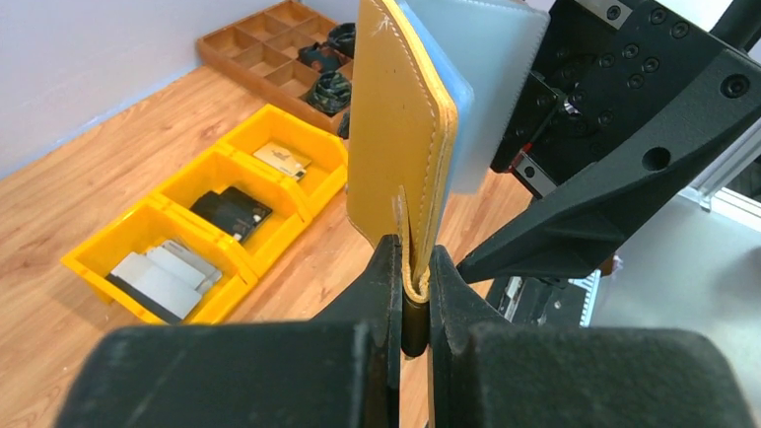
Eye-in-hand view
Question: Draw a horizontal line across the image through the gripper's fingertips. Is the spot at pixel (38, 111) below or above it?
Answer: In the image, the spot at pixel (38, 111) is above the gripper's fingertips.

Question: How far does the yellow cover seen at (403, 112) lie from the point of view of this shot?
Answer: It's 112 mm away.

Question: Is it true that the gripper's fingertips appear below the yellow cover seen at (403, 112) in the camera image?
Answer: Yes.

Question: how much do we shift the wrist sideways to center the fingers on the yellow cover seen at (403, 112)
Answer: About 4 mm to the left, I think.

